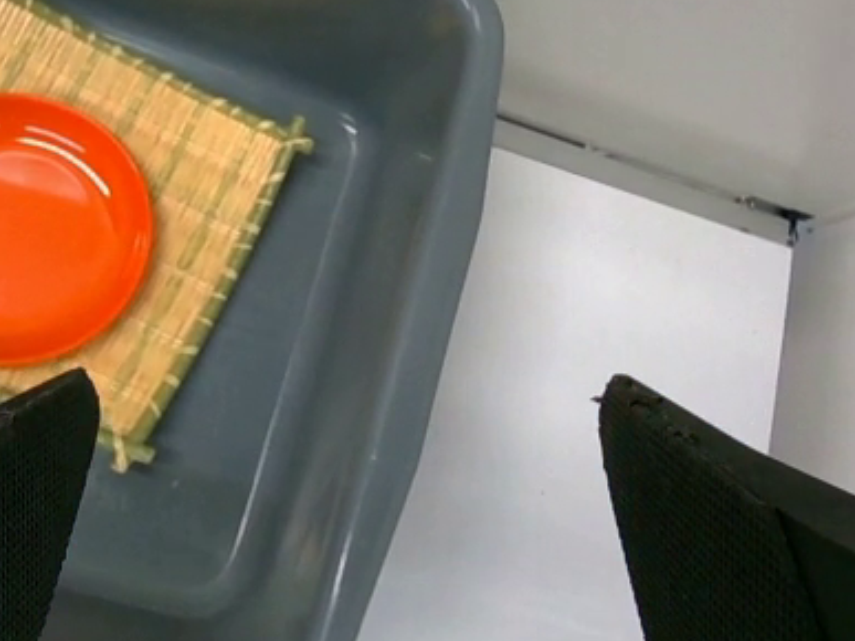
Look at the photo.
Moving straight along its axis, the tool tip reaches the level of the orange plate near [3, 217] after 25.0 centimetres.
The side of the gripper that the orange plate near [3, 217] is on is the left.
